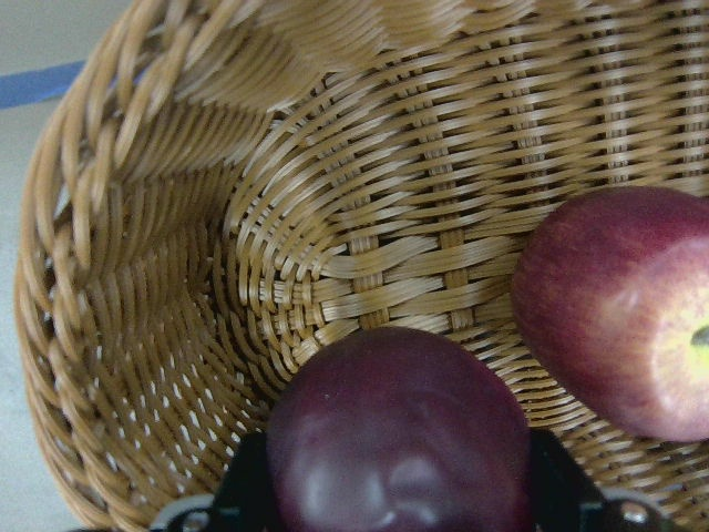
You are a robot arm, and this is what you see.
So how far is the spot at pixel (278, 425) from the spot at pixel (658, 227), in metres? ~0.117 metres.
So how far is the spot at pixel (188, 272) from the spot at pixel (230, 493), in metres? ~0.083 metres.
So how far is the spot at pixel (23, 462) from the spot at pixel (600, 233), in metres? ~0.232 metres.
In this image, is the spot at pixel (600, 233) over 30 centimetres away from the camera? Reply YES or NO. NO.
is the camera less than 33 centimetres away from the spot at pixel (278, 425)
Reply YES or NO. YES.
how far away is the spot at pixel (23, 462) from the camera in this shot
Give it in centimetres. ~20.7 centimetres.
